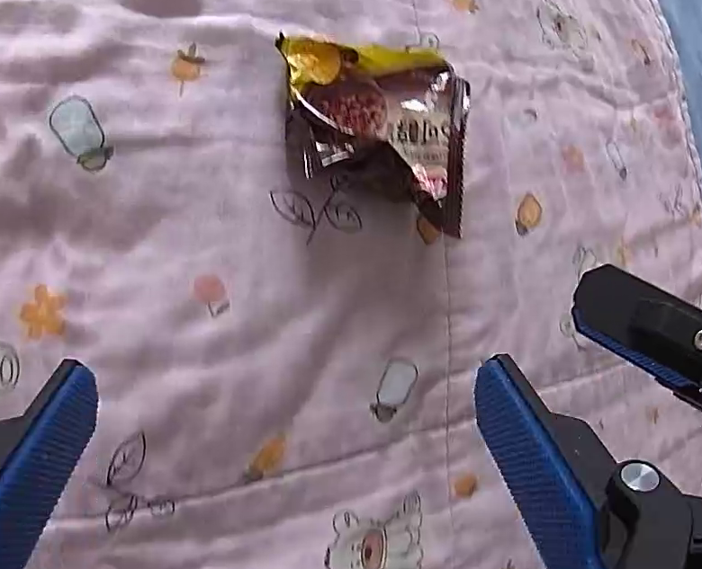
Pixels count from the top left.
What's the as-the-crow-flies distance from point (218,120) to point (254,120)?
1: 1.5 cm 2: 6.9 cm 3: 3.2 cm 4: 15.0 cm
1
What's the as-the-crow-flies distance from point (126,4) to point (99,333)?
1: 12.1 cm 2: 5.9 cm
1
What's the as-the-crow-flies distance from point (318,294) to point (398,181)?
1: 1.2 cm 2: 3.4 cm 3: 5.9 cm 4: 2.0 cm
3
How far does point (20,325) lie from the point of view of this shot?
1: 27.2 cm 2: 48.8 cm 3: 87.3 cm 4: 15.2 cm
4
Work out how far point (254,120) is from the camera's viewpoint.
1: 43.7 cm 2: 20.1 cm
2
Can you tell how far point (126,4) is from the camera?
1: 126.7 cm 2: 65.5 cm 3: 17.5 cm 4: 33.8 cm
3
